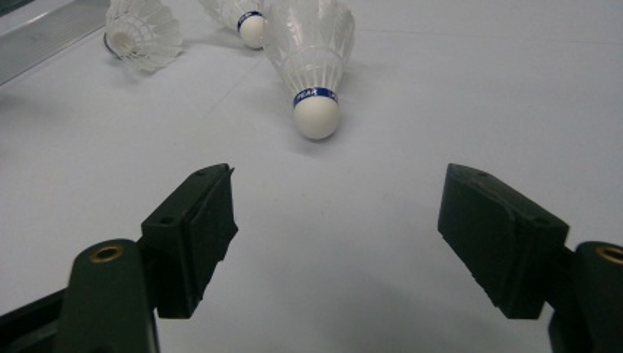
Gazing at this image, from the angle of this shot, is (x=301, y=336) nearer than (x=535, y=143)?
Yes

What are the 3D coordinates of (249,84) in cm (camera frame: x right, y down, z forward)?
(-4.7, -6.9, 24.2)

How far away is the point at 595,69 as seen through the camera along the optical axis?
192mm

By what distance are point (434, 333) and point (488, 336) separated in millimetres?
18

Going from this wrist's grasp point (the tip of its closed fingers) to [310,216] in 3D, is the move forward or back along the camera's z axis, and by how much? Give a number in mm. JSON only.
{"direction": "forward", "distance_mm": 41}

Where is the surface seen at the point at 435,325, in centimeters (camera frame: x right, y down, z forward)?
(4.5, 5.4, 11.4)

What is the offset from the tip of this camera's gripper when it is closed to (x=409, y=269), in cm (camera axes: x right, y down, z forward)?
(3.1, 3.1, 1.7)

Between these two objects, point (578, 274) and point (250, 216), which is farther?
point (250, 216)

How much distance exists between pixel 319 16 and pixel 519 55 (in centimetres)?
14.0

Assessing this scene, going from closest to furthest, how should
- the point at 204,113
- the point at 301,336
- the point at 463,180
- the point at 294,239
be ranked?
the point at 463,180
the point at 301,336
the point at 294,239
the point at 204,113

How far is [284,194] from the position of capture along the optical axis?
6.49 inches

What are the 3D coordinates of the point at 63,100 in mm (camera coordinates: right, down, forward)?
(-214, -65, 275)

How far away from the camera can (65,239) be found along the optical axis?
0.557 ft

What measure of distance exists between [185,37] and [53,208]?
207mm

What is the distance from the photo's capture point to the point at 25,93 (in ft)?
0.969

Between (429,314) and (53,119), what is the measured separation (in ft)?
0.993

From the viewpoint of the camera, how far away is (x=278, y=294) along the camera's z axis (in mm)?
131

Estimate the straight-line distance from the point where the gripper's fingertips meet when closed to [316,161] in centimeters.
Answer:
6.6

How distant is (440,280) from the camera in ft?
0.408

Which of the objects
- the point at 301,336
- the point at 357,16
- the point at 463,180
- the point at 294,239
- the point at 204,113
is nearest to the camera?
the point at 463,180

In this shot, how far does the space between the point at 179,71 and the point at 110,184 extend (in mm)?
126

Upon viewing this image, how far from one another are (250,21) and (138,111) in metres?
0.114

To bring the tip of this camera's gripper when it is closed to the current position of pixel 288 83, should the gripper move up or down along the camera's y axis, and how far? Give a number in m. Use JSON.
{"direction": "up", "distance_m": 0.061}

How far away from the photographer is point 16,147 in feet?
0.780

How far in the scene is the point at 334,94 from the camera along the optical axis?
0.177m

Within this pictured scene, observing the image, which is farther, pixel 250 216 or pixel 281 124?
pixel 281 124

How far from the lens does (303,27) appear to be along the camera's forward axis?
0.180m
